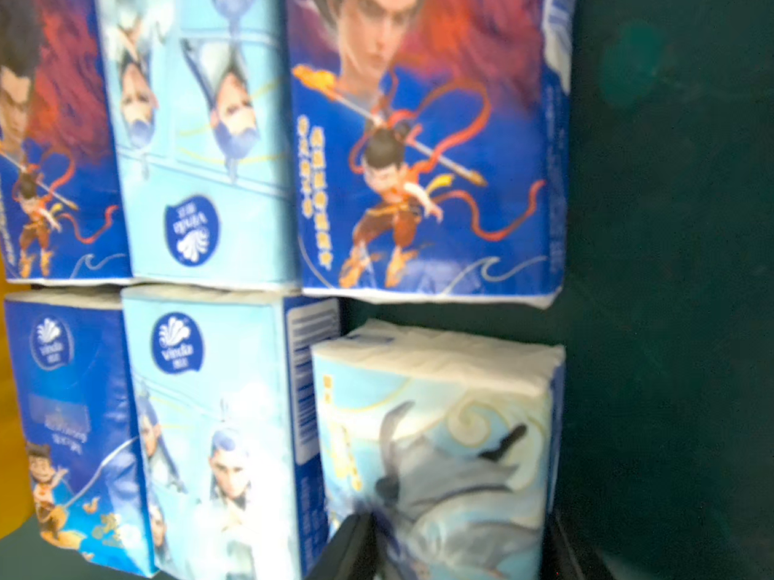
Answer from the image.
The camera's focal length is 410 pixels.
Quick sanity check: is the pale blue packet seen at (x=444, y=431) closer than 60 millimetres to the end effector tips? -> Yes.
